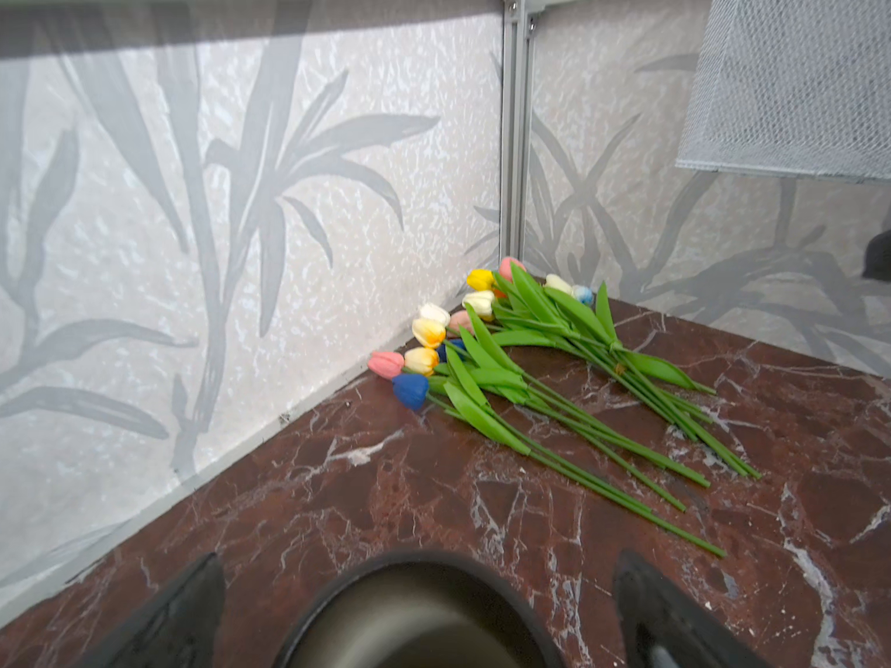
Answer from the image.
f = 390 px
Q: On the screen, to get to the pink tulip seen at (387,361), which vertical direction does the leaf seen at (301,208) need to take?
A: down
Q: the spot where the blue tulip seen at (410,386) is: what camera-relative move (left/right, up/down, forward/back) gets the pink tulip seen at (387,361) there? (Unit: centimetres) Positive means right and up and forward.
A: 3.0, -2.5, -3.7
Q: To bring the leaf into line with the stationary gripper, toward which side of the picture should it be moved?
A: right
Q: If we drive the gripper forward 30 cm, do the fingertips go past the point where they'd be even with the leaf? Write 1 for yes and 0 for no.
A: 0
